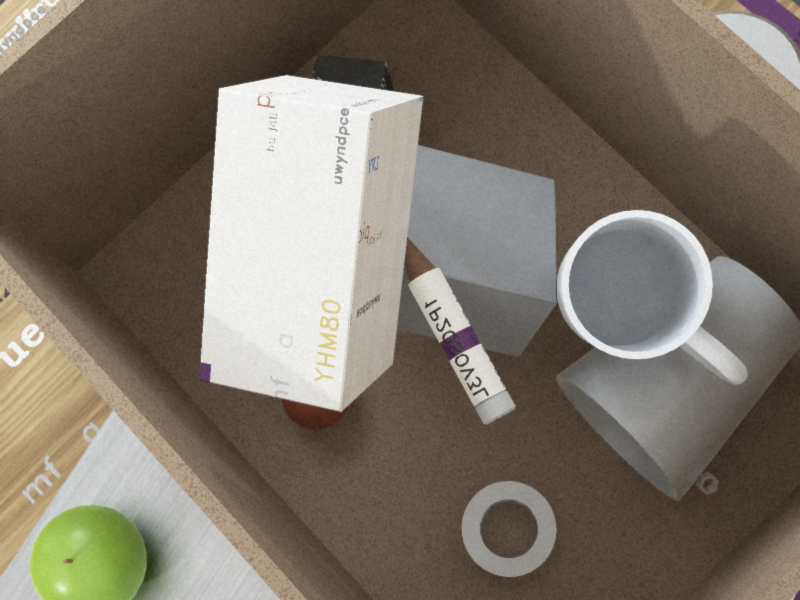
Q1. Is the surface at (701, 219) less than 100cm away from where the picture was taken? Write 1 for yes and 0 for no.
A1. 1

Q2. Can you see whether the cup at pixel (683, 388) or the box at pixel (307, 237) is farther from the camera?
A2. The cup

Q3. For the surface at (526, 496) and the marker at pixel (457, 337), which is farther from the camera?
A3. The surface at (526, 496)

